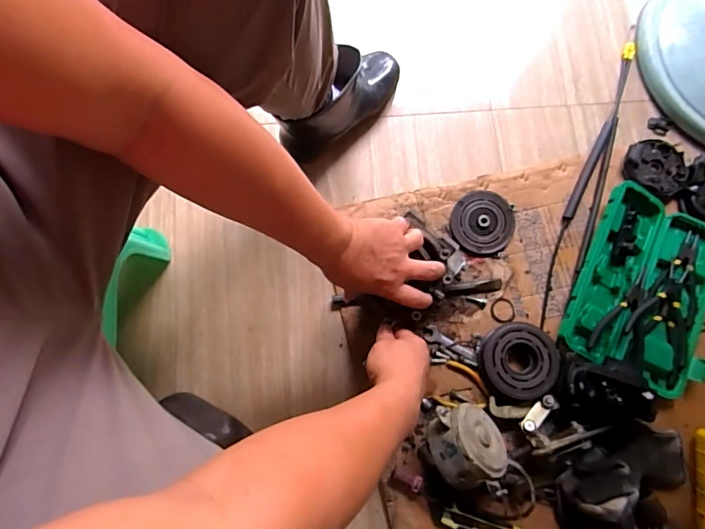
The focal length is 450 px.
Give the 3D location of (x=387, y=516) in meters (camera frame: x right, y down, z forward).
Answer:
(0.051, 0.369, 0.658)

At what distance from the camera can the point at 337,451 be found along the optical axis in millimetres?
320

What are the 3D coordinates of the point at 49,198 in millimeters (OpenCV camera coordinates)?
(-247, -54, 367)

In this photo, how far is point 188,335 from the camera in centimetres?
71.6

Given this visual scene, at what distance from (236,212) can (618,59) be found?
0.837m

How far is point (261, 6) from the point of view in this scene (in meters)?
0.319

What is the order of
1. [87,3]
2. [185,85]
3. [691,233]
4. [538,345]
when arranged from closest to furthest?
1. [87,3]
2. [185,85]
3. [538,345]
4. [691,233]

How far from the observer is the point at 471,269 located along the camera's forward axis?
74.1 centimetres

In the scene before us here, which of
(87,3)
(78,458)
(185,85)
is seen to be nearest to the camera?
(87,3)

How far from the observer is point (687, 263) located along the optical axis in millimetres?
735

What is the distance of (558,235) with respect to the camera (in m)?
0.754

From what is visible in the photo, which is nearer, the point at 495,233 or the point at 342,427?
the point at 342,427

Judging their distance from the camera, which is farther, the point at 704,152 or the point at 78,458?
the point at 704,152

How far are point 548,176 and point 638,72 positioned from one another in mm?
297

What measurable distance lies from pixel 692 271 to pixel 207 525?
0.812m

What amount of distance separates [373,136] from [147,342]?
506 millimetres

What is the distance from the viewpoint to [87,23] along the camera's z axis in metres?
0.239

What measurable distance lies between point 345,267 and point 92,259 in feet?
0.776

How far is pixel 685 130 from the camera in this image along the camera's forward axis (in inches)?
32.22

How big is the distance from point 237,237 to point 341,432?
0.470 metres

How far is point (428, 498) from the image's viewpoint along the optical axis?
0.653 metres

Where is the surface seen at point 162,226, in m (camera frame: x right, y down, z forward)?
(-0.311, -0.062, 0.736)

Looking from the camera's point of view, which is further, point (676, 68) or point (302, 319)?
point (676, 68)
